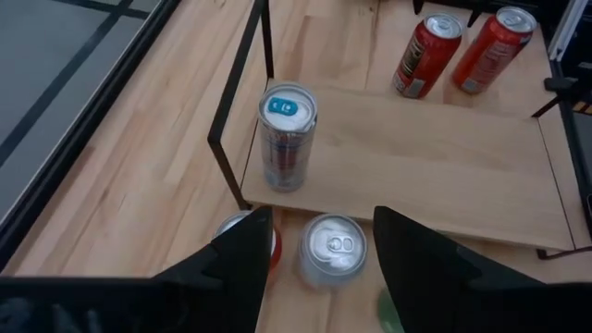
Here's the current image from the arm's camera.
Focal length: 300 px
**Please work out how wide the silver can at <289, 102> is. A rough figure will do. Use a full sentence.**
Side to side, the width of the silver can at <289, 102> is about 0.05 m.

**Looking at this photo, what's the depth of the red can at <504, 36>? A rough figure will do. Use a full sentence.**
Along the camera's viewing axis, the red can at <504, 36> is 0.42 m out.

